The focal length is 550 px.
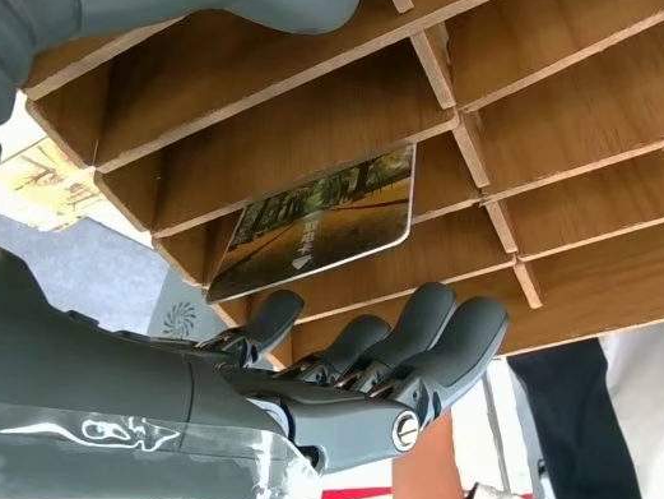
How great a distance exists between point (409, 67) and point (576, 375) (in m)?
0.589

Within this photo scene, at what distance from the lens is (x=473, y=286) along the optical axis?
7.38 inches

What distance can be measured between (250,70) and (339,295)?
7.9cm

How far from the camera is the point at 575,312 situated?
6.64 inches

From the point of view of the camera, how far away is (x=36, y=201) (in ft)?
1.054

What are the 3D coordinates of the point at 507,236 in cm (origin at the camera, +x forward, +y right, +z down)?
(15.3, 5.0, -0.4)

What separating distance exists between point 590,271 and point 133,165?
14.6cm

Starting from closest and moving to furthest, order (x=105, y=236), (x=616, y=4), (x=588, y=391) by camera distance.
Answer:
1. (x=616, y=4)
2. (x=588, y=391)
3. (x=105, y=236)

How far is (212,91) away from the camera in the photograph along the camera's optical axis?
14.2 centimetres

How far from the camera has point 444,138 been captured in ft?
0.510

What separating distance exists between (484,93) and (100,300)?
2.388 metres

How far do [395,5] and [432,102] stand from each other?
27 mm

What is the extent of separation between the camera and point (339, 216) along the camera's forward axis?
130 millimetres

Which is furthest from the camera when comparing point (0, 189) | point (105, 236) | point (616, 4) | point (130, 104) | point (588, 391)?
point (105, 236)

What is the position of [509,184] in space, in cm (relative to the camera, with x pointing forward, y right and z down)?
(14.1, 4.6, -1.7)

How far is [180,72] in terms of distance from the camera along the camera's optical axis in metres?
0.152

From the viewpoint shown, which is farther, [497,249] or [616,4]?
[497,249]

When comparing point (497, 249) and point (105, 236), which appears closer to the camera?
point (497, 249)

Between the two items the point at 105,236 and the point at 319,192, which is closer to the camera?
the point at 319,192

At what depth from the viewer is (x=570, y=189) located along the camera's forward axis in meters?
0.155

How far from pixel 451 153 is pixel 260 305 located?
0.085 metres

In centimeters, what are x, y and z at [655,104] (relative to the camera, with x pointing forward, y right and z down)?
(13.0, 8.0, -3.6)

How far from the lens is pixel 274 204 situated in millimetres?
152
